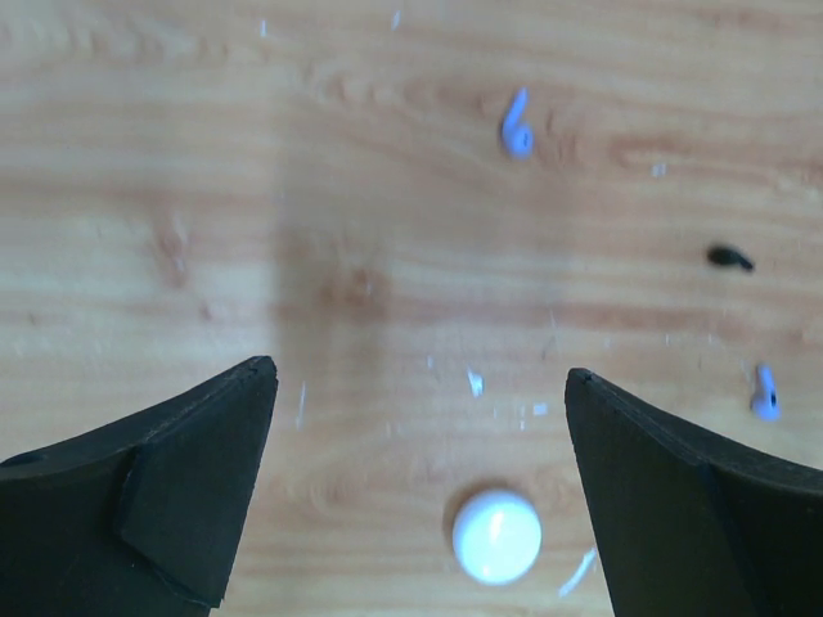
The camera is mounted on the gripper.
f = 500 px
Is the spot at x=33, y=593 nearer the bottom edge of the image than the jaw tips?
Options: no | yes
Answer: yes
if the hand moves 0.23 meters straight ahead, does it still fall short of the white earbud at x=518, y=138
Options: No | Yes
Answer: No
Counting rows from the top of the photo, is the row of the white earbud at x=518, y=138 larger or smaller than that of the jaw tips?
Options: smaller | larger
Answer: smaller
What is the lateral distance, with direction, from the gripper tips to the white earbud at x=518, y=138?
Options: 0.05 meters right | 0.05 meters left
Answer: 0.05 meters right
